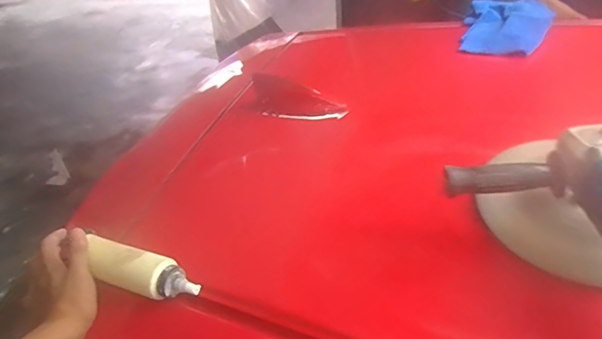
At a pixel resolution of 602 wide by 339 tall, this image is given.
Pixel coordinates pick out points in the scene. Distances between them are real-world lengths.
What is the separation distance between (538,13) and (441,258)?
0.684m

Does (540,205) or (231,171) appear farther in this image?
(231,171)

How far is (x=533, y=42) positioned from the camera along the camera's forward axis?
0.897 metres

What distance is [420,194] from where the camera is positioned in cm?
62.2

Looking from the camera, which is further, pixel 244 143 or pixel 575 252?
pixel 244 143

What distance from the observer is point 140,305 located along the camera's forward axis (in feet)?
1.933

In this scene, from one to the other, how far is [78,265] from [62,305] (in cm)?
5.2

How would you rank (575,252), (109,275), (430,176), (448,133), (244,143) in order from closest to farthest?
(575,252) → (109,275) → (430,176) → (448,133) → (244,143)

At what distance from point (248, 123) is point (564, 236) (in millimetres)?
535

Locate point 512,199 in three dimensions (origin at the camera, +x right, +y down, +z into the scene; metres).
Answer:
(0.262, 0.037, 0.557)

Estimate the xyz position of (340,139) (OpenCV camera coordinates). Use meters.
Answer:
(0.066, -0.050, 0.746)

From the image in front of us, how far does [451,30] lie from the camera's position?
1.040m

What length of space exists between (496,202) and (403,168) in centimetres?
14.3

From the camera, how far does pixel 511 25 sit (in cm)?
93.5

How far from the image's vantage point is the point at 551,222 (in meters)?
0.530

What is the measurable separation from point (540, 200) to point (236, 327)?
39.7 cm

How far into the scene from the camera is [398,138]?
70.8cm

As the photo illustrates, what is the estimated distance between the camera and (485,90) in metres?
0.807

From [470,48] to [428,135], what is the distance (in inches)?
13.18

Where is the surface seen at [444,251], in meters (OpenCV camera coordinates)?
(0.179, 0.103, 0.562)

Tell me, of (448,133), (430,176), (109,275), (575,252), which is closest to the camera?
(575,252)

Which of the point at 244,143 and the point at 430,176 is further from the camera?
the point at 244,143

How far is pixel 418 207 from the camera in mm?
611
